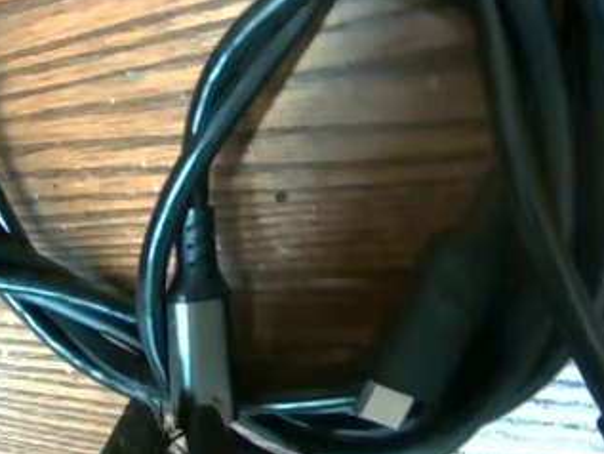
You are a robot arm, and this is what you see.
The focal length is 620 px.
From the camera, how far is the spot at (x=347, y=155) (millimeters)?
It's roughly 107 millimeters from the lens.

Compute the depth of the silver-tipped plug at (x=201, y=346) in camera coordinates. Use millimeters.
98 millimeters from the camera.

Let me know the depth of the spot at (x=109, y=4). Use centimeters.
Estimated at 11.0 centimeters.

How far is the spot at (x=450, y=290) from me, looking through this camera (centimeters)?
The spot at (x=450, y=290) sits about 9.2 centimeters away.

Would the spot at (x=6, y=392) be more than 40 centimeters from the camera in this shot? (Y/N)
N

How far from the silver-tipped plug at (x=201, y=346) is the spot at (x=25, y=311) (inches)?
I'd say 1.9 inches.

